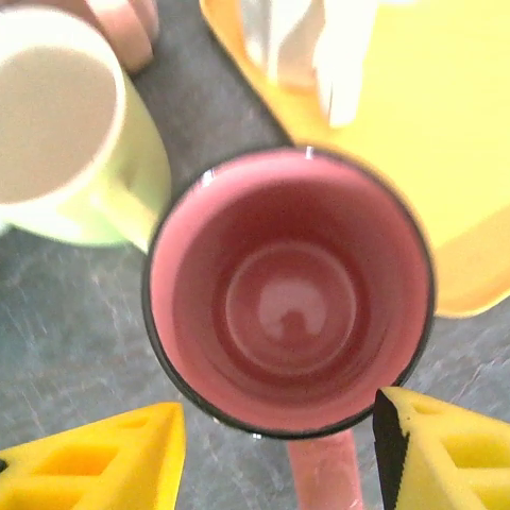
Along where the gripper points, the separation between its tips and the pink mug at pixel (x=290, y=308) is 115 mm.
